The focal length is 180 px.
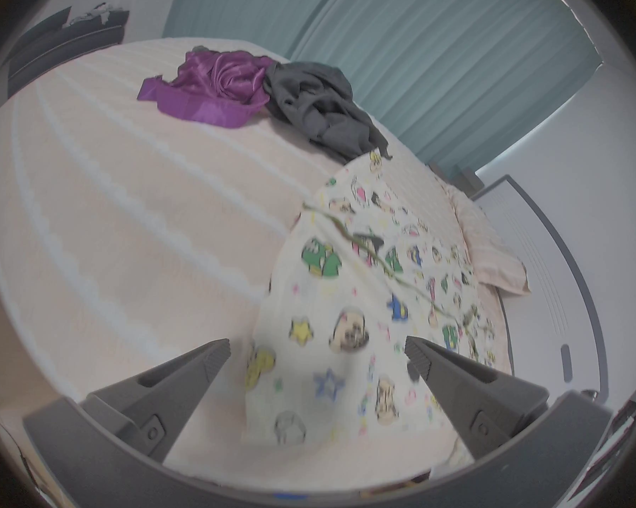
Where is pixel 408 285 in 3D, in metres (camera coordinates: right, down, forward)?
(0.137, 0.049, 0.260)

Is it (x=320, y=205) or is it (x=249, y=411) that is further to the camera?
(x=320, y=205)

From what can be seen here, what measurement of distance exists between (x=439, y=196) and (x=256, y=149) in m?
0.859

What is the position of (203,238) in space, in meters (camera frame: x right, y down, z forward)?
(-0.099, -0.014, 0.144)

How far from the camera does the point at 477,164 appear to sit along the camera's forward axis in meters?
1.229

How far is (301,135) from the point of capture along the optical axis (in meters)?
0.320

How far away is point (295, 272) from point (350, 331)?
0.077 m

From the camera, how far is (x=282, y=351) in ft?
0.434

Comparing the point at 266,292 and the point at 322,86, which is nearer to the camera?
the point at 266,292

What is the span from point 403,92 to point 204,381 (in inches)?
65.44

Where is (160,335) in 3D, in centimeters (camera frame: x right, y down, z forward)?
(-10.8, 5.6, 9.5)

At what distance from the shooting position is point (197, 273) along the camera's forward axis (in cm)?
12.9

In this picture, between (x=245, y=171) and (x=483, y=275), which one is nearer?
(x=245, y=171)

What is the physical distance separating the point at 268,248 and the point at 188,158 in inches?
5.65

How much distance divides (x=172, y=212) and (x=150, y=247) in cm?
3.9

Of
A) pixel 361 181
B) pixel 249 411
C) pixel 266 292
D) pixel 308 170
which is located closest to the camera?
pixel 249 411

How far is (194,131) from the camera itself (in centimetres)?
18.8

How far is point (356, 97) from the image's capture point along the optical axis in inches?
43.01

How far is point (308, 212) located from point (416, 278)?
0.690 ft

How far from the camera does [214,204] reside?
6.43 inches

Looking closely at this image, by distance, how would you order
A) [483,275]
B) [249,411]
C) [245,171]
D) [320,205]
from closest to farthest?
[249,411]
[245,171]
[320,205]
[483,275]

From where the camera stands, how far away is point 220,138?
0.680 ft

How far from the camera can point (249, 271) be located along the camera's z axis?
155mm
